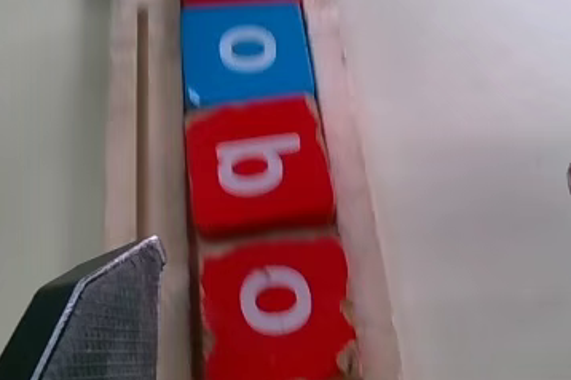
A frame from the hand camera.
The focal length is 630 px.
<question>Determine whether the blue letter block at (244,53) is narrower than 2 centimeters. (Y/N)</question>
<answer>N</answer>
